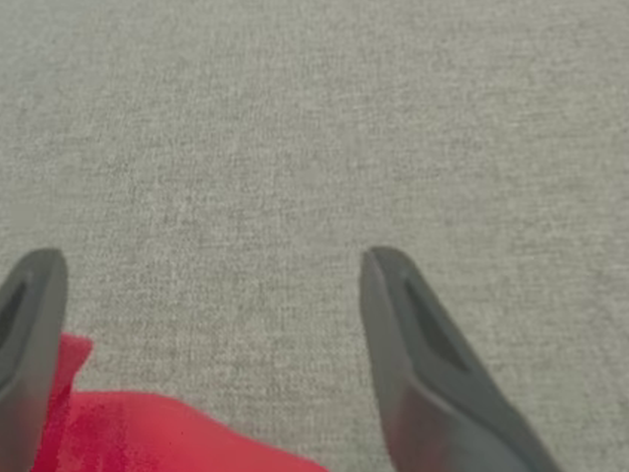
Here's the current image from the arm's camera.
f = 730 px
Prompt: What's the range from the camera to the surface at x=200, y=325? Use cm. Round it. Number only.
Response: 16

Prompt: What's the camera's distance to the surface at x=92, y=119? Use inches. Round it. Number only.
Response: 9

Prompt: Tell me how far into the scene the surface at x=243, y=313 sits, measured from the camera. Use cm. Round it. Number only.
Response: 17

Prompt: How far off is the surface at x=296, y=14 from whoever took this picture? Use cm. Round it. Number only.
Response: 25

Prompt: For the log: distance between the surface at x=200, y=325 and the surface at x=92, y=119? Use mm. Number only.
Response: 91

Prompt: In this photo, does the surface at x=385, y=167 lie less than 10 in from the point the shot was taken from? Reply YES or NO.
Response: YES

